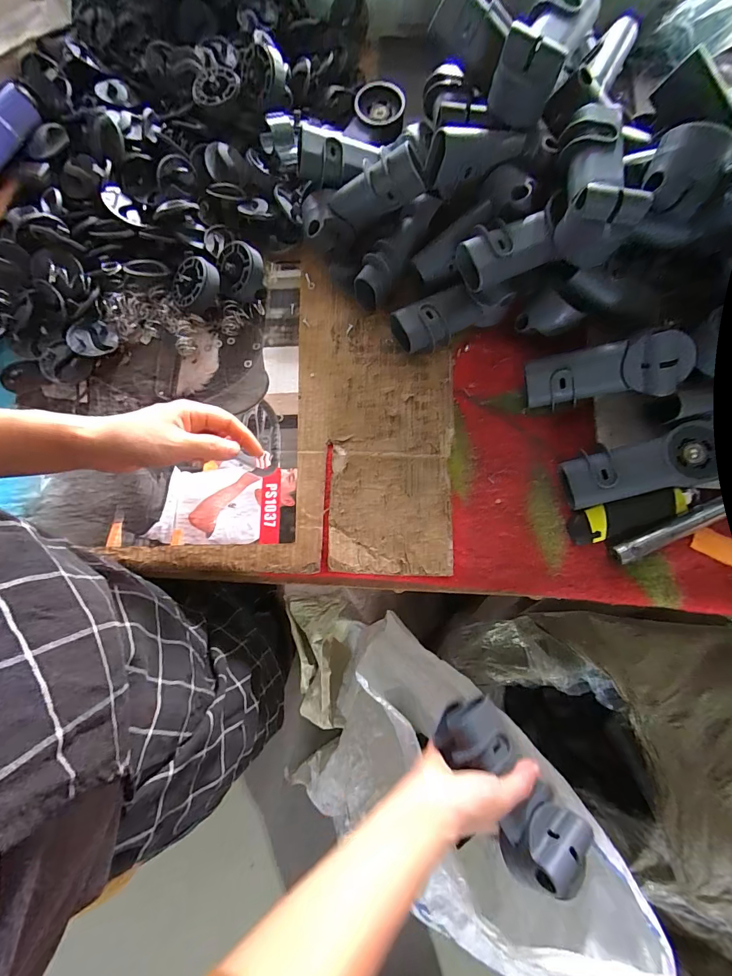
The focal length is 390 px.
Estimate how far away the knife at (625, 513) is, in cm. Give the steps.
Edges: (567, 531), (698, 499)
Physical size parallel to the image plane ≈ 15.5 cm
Size in pixels = √((698 - 567)² + (531 - 499)²) = 135 px
Distance = focal length · physical size / size in pixels = 390 · 15.5 / 135 = 44.8 cm
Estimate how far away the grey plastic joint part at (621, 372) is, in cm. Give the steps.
Edges: (525, 383), (696, 359)
Physical size parallel to the image plane ≈ 19.6 cm
Size in pixels = √((696 - 525)² + (383 - 359)²) = 173 px
Distance = focal length · physical size / size in pixels = 390 · 19.6 / 173 = 44.2 cm
